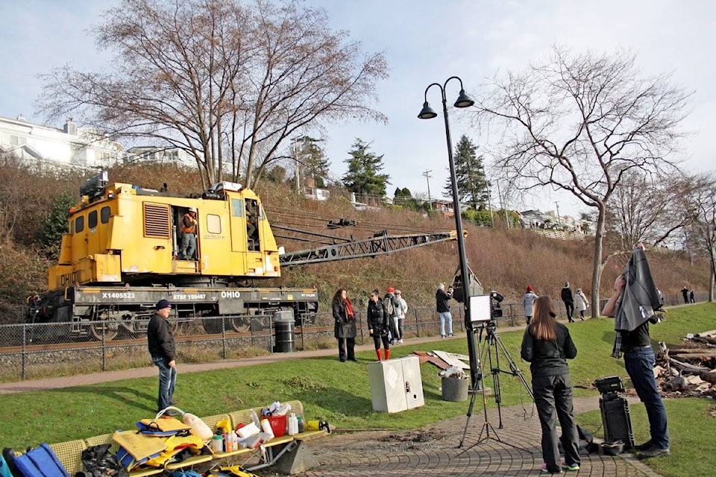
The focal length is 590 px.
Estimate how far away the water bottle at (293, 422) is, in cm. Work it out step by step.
Edges: (292, 412), (293, 435)
Actual span ~ 30.3 cm
Span in the image = sqrt((293 - 292)**2 + (435 - 412)**2) = 23 px
Distance from the camera = focal length * actual span / span in the image = 590 * 30.3 / 23 = 777.3 cm
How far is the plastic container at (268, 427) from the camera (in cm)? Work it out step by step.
Edges: (263, 418), (271, 439)
Actual span ~ 27.8 cm
Span in the image = sqrt((271 - 263)**2 + (439 - 418)**2) = 22 px
Distance from the camera = focal length * actual span / span in the image = 590 * 27.8 / 22 = 745.5 cm
